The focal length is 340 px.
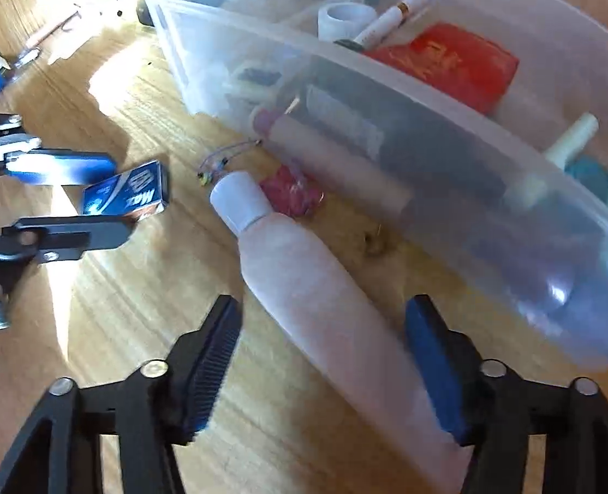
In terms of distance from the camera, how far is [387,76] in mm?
74

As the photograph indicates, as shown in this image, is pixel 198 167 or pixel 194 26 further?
pixel 198 167

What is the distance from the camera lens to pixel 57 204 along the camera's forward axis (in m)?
0.16

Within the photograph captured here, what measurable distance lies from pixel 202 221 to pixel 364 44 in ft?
0.37

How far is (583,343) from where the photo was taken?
0.10 meters

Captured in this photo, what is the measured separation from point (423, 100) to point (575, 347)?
0.12 m

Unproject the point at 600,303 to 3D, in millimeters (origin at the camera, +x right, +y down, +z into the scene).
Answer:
(92, 20, 75)

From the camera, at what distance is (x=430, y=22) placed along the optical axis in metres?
0.18

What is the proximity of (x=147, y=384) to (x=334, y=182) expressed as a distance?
106mm

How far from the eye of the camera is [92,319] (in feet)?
0.42

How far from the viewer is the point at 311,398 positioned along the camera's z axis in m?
0.11

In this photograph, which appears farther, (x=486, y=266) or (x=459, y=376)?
(x=486, y=266)

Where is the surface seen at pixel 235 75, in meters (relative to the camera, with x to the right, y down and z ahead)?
(-0.029, -0.069, 0.122)

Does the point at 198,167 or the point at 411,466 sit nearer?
the point at 411,466

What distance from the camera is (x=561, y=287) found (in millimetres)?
85

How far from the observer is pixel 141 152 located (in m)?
0.17

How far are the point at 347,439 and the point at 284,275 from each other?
0.06 m
